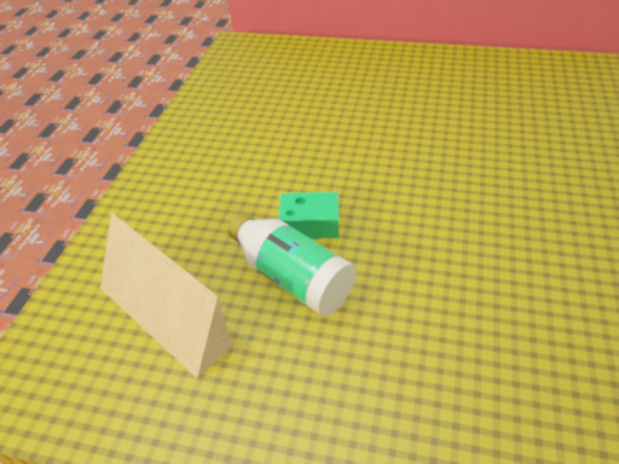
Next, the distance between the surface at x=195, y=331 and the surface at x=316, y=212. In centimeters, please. 18.3 centimetres
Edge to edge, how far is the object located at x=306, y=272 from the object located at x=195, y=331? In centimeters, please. 6.7 centimetres
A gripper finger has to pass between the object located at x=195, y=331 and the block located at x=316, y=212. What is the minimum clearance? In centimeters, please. 12.4 centimetres
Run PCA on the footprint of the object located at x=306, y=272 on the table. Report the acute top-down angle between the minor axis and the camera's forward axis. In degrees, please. 41°
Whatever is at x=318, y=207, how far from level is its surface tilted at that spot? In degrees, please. 0°
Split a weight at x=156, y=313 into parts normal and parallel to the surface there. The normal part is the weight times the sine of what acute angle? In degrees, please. 29°
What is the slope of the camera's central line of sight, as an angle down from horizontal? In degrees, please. 46°
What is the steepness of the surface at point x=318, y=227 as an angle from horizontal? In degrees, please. 90°
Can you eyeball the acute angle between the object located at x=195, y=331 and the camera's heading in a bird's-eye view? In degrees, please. 44°
